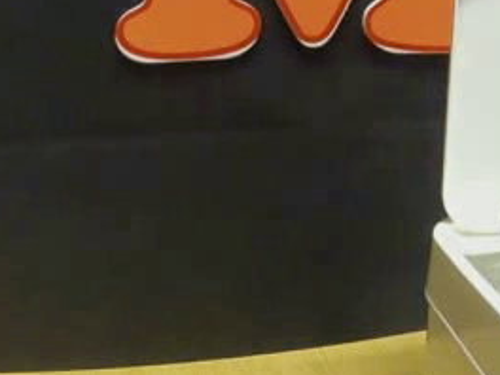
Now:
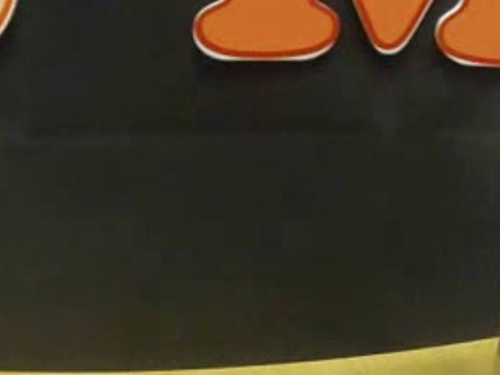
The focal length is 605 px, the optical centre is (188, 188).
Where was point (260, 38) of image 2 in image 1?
[182, 39]
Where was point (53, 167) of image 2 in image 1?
out of view
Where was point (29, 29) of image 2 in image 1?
out of view
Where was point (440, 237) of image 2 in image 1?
[386, 227]
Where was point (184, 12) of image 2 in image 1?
[107, 17]
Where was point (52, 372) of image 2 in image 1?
[16, 373]
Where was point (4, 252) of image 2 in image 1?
out of view
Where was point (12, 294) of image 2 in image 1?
out of view
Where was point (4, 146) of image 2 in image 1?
out of view
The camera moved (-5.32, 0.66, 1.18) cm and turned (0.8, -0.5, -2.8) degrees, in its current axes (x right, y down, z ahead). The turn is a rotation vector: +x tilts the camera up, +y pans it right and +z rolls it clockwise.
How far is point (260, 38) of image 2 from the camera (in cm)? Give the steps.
Same point in image 1: (182, 39)
Lens distortion: too large to triangulate
Depth by eye: about 48.0 cm
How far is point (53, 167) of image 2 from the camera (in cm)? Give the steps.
Same point in image 1: out of view, so can't triangulate
Depth by eye: about 52.0 cm
